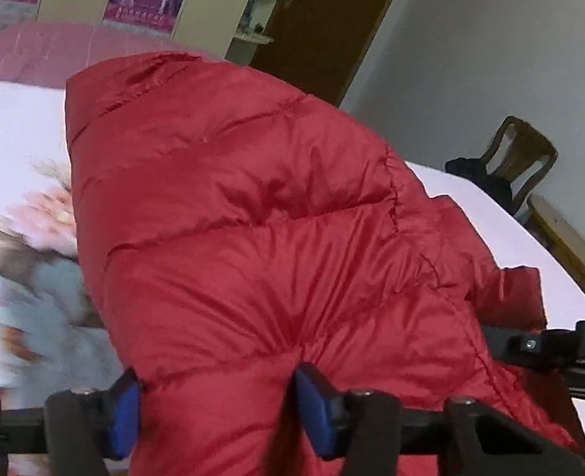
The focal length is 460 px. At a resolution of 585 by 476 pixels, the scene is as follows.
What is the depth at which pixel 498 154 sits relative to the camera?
2354mm

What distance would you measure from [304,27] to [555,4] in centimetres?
166.4

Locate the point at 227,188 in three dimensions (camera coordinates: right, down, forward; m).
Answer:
(-0.021, -0.016, 0.149)

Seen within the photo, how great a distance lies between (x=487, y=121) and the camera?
2445mm

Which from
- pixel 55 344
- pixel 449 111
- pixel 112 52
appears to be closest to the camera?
pixel 55 344

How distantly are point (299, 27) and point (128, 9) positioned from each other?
1.23 metres

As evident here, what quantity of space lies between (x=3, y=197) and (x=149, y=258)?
28.7 centimetres

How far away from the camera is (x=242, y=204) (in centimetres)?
15.2

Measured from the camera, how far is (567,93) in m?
1.97

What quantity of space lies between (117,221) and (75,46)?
65.51 inches

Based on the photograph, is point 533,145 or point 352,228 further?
point 533,145

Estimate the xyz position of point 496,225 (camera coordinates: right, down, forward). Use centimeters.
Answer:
(42.0, -3.1, 88.7)

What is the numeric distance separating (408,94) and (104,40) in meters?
2.07

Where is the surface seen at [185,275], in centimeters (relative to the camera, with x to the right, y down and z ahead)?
(-3.0, 1.1, 13.0)

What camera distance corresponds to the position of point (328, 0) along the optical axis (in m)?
2.86

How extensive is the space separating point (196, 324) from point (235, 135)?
0.230 feet

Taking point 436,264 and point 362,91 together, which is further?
point 362,91

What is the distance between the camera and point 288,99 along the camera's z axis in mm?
185

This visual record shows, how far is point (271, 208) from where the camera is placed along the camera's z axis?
160 millimetres

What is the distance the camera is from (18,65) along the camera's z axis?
115.0 cm

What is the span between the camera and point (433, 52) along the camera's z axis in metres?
2.80

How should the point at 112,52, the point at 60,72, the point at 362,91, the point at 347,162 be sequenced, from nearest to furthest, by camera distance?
the point at 347,162 < the point at 60,72 < the point at 112,52 < the point at 362,91

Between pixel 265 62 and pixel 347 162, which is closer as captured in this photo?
pixel 347 162
